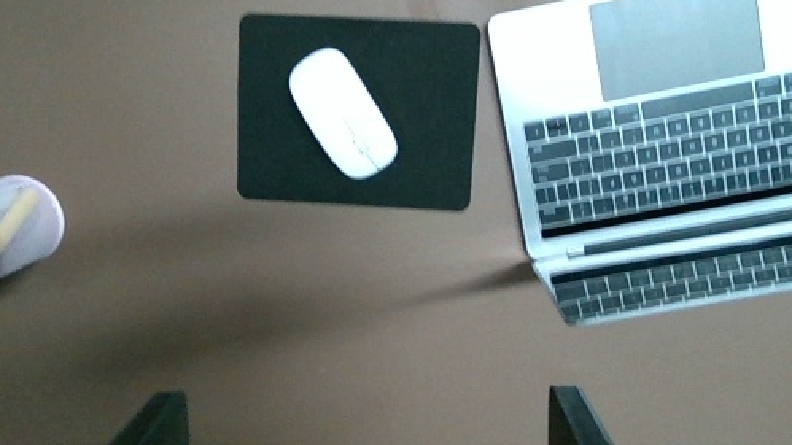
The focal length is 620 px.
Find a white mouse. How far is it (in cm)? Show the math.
Location: (339, 112)
Endpoints: (306, 55), (376, 173)
Span in pixels = √((376 − 306)² + (173 − 55)²) = 137 px
True span ≈ 11.4 cm
Distance = focal length × true span / span in pixels = 620 × 11.4 / 137 = 51.6 cm
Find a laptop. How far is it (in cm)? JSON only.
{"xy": [694, 143], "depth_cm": 51.7}
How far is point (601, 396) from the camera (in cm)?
55.8
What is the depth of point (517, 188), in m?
0.531
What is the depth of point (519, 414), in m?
0.565
